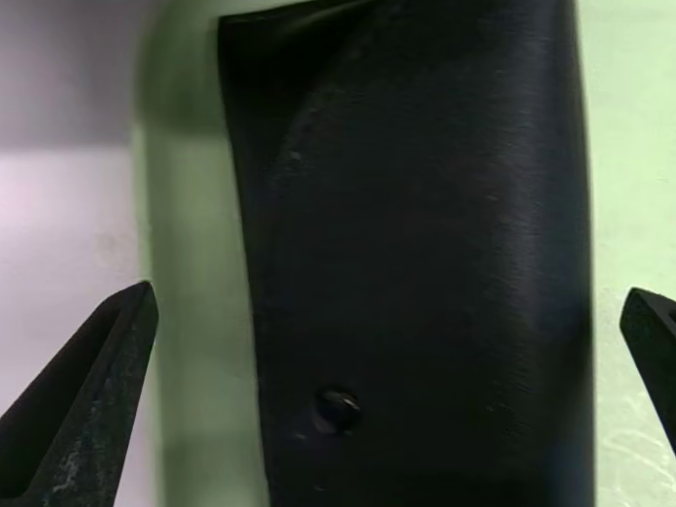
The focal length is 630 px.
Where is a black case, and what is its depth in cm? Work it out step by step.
Location: (404, 106)
Edges: (255, 333), (590, 306)
Size in pixels = √((590 - 255)² + (333 - 306)²) = 336 px
Physical size ≈ 6.3 cm
Depth = focal length · physical size / size in pixels = 630 · 6.3 / 336 = 11.8 cm
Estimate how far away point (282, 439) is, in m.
0.122
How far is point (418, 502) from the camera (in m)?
0.116
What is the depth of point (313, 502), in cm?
12.1
